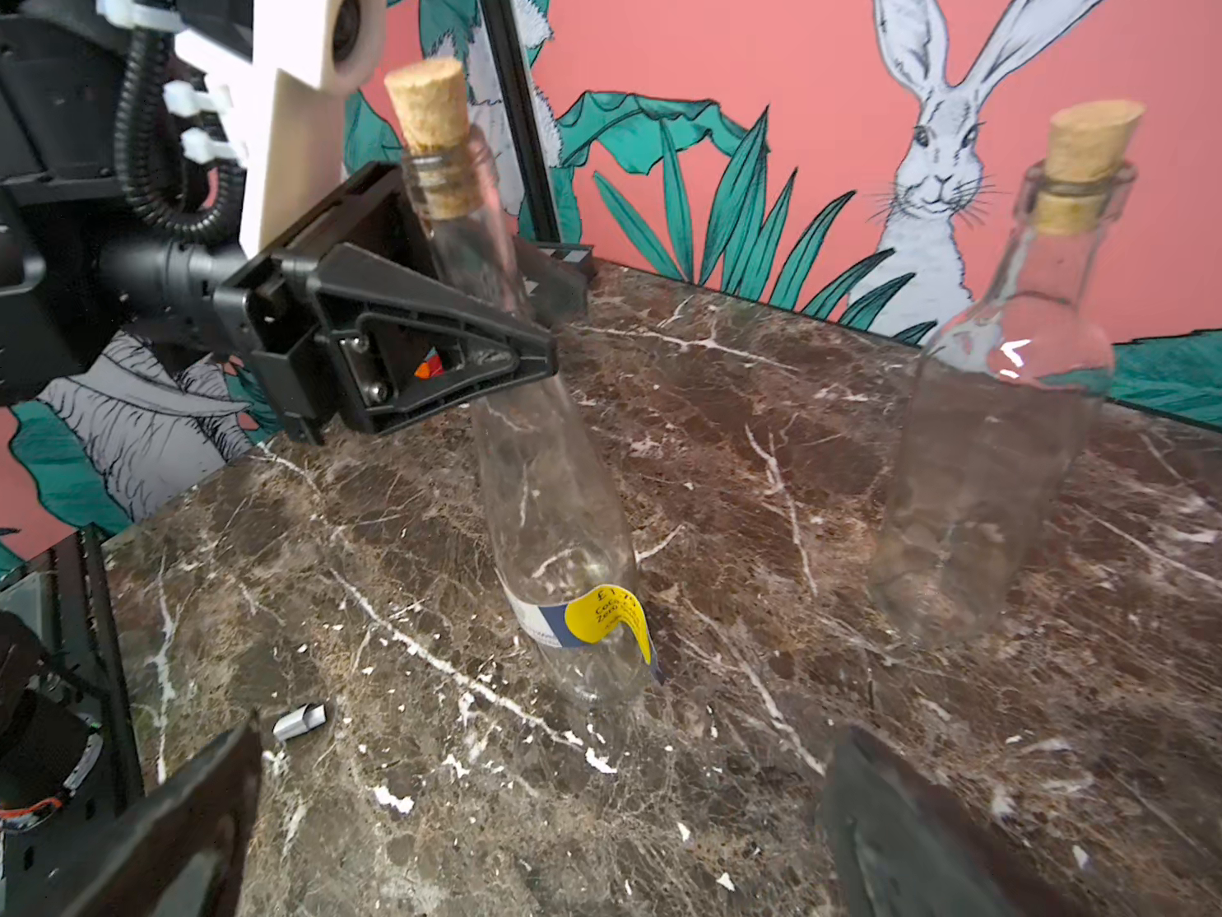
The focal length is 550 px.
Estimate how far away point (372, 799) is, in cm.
35.7
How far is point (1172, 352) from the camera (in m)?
0.420
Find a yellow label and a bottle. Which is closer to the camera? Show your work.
Yellow label: pixel (608, 606), depth ≈ 27.0 cm
Bottle: pixel (1015, 366), depth ≈ 21.9 cm
Depths: 21.9 < 27.0
Closer to the camera: bottle
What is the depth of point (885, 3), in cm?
44.0
